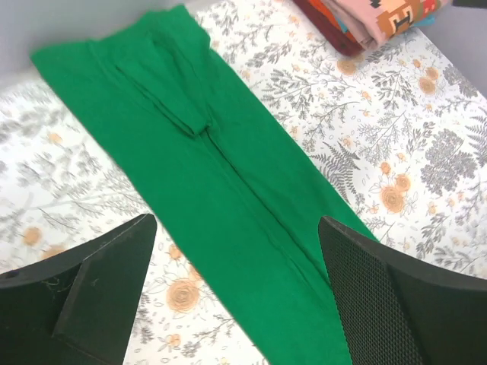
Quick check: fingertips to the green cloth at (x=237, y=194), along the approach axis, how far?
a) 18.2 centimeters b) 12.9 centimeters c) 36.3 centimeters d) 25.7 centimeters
a
